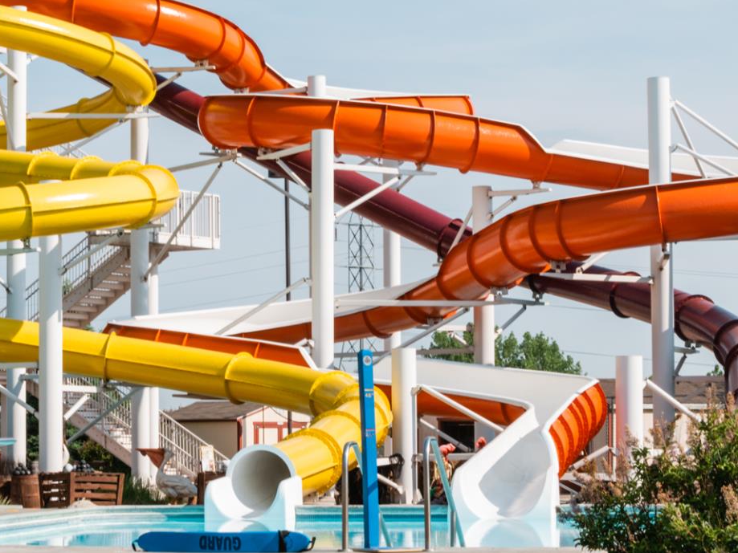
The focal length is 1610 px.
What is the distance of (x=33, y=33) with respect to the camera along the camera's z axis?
21769mm

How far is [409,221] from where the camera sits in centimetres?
3059

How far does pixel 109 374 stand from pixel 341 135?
507 cm

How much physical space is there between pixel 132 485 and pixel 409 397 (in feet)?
17.9

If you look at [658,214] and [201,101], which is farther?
[201,101]

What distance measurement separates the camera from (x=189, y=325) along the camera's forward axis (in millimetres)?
25520

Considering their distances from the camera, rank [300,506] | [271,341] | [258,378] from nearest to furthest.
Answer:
1. [300,506]
2. [258,378]
3. [271,341]

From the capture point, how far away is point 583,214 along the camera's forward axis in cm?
2283

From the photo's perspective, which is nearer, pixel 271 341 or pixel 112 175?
pixel 112 175

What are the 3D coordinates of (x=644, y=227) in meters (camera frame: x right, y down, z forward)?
(3.82, -0.68, 22.48)

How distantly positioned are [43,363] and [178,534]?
27.0 ft

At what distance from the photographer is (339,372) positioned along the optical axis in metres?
22.5

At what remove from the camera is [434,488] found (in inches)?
832

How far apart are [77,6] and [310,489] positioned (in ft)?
33.3

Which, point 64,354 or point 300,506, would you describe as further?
point 64,354

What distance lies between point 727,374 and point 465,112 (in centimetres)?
627

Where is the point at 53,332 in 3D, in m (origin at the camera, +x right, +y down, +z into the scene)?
(-4.47, 0.80, 22.60)

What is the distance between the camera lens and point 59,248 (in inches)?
888

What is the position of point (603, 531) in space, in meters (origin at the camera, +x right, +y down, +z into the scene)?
(1.27, 1.38, 8.71)

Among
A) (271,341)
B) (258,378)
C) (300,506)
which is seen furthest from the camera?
(271,341)

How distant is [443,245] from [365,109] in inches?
258

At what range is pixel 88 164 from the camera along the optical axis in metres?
21.4

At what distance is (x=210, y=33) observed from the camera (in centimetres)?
2689
